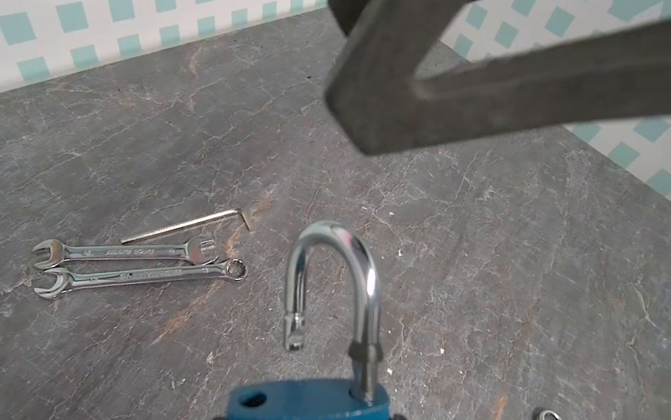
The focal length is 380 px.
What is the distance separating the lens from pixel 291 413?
8.3 cm

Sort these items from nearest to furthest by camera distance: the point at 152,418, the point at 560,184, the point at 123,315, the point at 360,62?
the point at 360,62 → the point at 152,418 → the point at 123,315 → the point at 560,184

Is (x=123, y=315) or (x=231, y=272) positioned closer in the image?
(x=123, y=315)

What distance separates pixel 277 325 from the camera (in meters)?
0.317

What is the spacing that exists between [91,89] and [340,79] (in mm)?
480

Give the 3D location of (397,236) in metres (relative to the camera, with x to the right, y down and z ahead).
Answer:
(0.062, 0.026, 0.404)

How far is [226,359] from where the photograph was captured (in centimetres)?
29.1

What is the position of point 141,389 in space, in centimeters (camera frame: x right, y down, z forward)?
(-14.2, 12.2, 26.3)

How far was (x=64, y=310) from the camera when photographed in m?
0.282

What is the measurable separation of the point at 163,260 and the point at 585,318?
15.98 inches

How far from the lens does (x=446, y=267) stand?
1.294ft

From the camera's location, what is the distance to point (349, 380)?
0.099 m

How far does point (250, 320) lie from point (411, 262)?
168 mm

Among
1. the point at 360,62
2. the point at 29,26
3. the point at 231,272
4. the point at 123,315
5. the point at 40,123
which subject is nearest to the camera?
the point at 360,62

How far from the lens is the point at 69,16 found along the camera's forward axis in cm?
44.4

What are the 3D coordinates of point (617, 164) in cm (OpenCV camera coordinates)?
(38.8, -5.7, 57.2)

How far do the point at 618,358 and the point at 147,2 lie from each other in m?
0.655

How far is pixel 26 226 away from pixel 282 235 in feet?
0.749

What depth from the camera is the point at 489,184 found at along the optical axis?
19.18 inches

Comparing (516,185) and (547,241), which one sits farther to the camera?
(516,185)

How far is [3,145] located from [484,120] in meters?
0.464

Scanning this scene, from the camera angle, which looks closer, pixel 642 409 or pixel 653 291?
pixel 642 409

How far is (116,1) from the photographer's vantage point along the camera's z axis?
47.3cm
